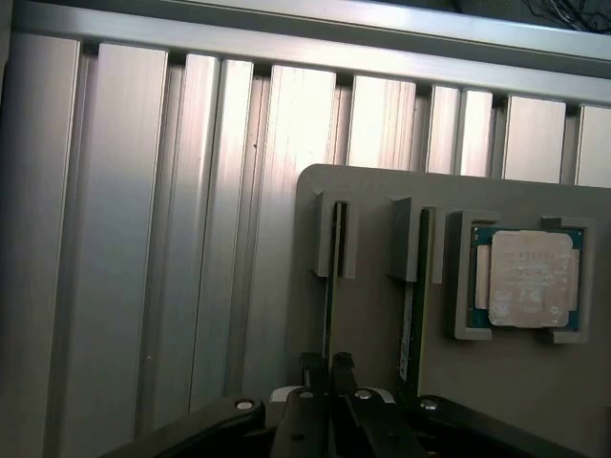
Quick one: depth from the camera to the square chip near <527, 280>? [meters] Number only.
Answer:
0.166
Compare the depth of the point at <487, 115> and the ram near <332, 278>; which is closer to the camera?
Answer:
ram near <332, 278>
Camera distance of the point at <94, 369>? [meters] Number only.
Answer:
0.170
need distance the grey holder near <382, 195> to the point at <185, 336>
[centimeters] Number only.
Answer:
11.2
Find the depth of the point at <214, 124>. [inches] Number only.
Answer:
7.0
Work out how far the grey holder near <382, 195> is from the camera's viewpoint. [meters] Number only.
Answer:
0.175
